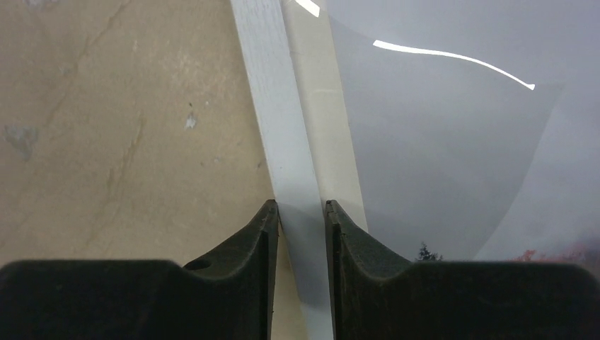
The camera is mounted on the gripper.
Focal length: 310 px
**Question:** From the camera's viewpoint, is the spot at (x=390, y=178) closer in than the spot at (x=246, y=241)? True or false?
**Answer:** false

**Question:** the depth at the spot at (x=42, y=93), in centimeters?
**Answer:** approx. 14.7 cm

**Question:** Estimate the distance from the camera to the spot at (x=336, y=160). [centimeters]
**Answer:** approx. 15.0 cm

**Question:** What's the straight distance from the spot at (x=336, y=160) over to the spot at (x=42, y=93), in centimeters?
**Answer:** approx. 14.6 cm

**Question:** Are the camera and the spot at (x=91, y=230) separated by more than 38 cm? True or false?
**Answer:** false

